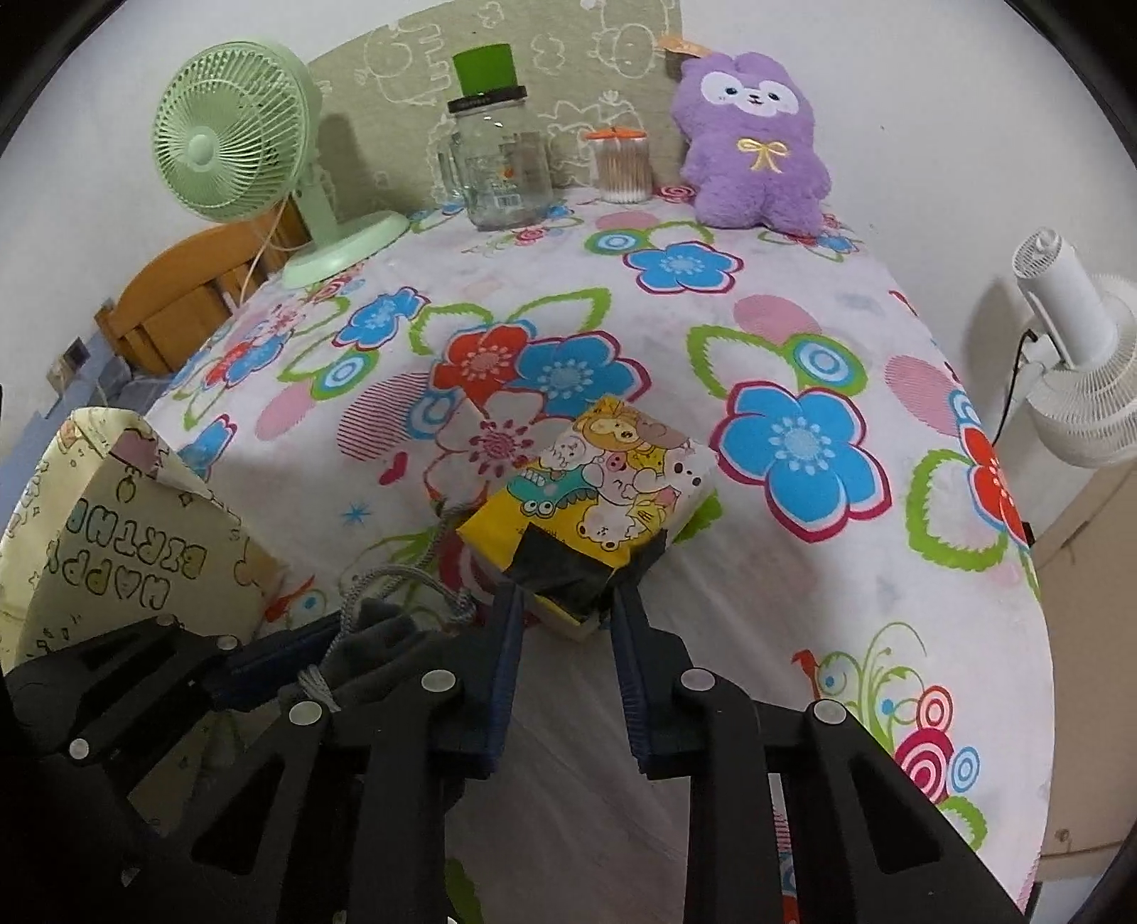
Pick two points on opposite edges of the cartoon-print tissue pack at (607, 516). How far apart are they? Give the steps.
True span ≈ 4.9 cm
Opposite edges: (540, 452), (652, 558)
Apparent span = √((652 - 540)² + (558 - 452)²) = 154 px
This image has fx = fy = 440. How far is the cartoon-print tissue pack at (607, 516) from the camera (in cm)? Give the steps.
Distance from the camera = focal length × true span / apparent span = 440 × 4.9 / 154 = 14.0 cm
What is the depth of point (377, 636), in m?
0.113
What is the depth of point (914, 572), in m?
0.120
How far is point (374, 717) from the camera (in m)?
0.069
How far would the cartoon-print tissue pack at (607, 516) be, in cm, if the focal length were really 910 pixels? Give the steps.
Distance from the camera = focal length × true span / apparent span = 910 × 4.9 / 154 = 29.0 cm
